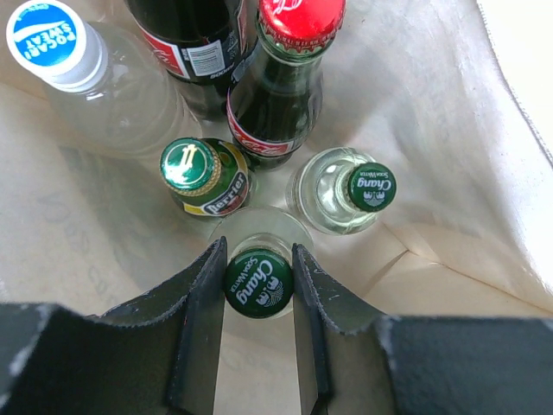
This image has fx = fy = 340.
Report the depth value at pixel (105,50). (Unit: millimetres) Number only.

150

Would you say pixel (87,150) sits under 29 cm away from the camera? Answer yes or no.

Yes

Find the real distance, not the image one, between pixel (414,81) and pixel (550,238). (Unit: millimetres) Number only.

101

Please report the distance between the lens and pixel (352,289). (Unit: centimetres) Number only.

35.1

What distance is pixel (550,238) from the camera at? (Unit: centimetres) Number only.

15.1

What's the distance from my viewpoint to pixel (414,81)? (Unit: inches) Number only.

7.2

